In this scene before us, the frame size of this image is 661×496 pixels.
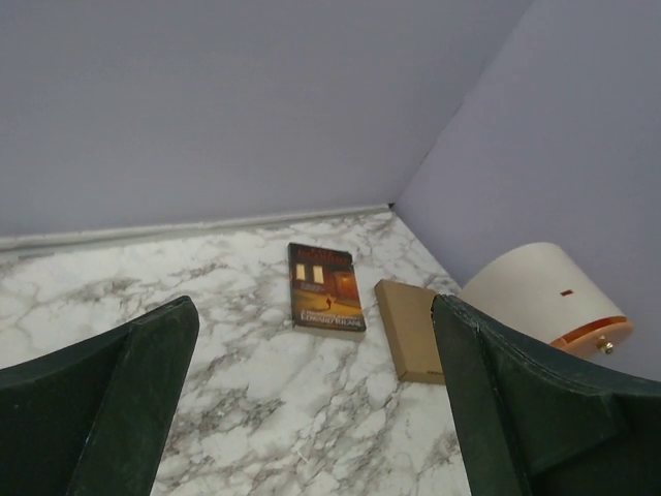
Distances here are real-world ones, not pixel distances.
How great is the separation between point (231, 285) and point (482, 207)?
60.8 centimetres

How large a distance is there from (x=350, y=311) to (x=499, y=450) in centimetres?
62.6

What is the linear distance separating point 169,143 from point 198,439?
405 mm

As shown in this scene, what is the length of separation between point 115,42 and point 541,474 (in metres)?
0.550

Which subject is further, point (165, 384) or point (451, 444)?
point (451, 444)

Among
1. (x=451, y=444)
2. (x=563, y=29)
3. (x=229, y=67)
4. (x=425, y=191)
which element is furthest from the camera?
(x=425, y=191)

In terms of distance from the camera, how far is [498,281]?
0.689 meters

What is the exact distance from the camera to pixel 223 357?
0.573 meters

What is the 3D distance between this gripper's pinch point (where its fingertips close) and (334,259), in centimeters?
64.4

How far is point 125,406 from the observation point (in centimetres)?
9.7

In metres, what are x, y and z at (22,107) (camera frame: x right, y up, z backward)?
(-0.349, 0.163, -0.448)

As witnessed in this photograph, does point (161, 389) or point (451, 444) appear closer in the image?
point (161, 389)

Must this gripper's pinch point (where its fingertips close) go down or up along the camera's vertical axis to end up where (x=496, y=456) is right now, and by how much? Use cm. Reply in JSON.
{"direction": "down", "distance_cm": 2.9}

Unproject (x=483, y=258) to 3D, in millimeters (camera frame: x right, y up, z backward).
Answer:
(356, -13, -962)

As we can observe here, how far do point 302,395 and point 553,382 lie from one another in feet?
1.813

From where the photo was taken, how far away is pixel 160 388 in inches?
4.56

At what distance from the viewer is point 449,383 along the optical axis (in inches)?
5.20

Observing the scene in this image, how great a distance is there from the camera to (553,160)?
2.696 feet

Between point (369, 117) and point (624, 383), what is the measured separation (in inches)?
30.85

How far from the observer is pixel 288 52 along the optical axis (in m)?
0.586

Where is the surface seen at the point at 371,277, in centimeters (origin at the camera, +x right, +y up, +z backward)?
(7.7, -5.0, -84.2)

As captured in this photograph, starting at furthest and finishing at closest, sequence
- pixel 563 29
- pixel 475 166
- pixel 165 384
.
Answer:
pixel 475 166, pixel 563 29, pixel 165 384

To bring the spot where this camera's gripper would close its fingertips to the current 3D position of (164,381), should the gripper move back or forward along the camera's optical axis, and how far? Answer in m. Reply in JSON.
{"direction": "back", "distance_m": 0.031}

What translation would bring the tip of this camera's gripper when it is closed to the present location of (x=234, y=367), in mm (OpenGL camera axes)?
(-133, -142, -419)

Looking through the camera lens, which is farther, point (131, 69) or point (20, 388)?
point (131, 69)

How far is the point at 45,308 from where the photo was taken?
50.9cm

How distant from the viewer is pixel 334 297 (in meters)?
0.726
